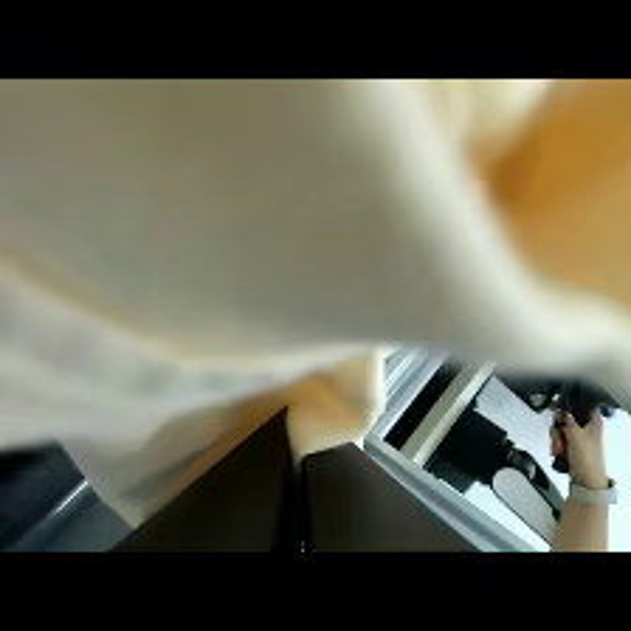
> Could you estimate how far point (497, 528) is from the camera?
34.6 centimetres
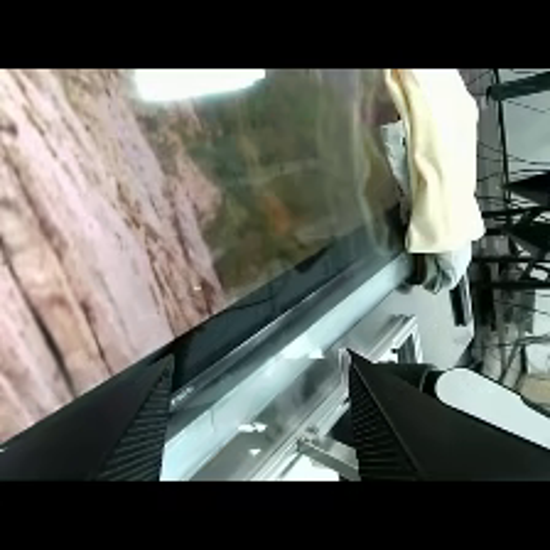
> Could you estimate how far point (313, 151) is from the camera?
69.9 centimetres
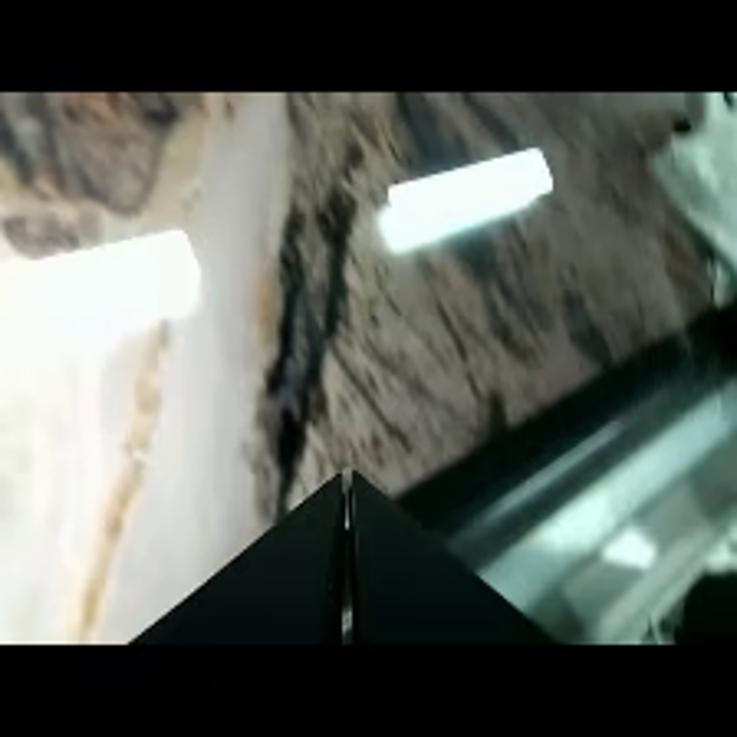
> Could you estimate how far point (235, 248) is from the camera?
45.9 centimetres
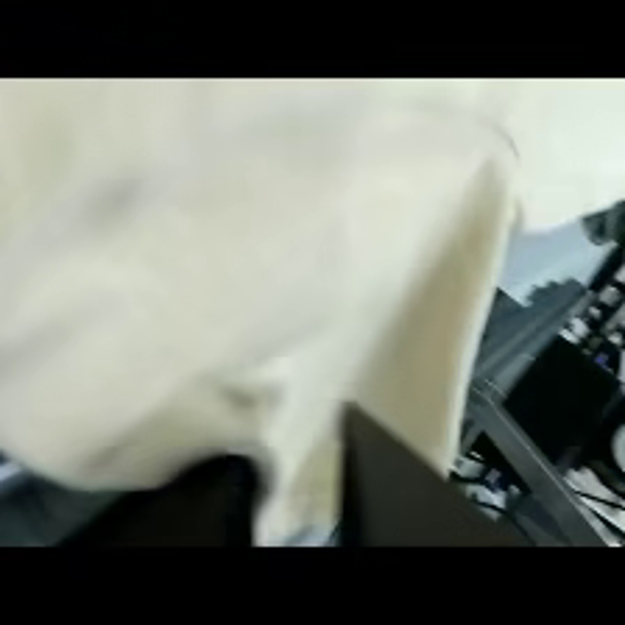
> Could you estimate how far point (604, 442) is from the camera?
58.0 centimetres
